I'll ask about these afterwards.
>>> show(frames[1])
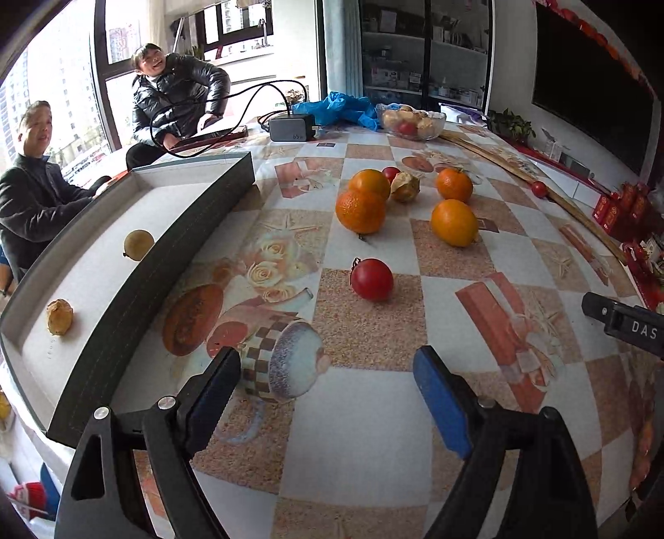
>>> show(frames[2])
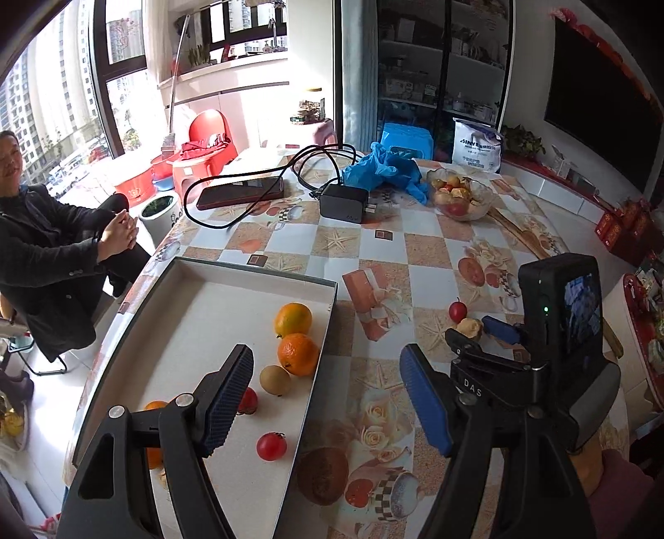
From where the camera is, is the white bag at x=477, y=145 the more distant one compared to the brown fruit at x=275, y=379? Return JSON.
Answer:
{"estimate": true}
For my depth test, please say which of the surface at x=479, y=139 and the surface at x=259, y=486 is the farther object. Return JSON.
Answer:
{"estimate": "surface at x=479, y=139"}
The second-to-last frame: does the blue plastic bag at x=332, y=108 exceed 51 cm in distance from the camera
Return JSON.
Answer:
{"estimate": false}
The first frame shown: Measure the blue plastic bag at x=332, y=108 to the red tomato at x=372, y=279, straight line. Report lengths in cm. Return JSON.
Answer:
{"estimate_cm": 39}
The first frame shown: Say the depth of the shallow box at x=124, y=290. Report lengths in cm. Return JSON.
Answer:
{"estimate_cm": 11}
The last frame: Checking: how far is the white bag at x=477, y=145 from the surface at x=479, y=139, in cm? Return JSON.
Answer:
{"estimate_cm": 5}
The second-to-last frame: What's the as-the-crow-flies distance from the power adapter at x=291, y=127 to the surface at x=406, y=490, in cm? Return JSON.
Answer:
{"estimate_cm": 42}
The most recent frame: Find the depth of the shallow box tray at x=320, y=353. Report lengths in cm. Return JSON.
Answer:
{"estimate_cm": 21}
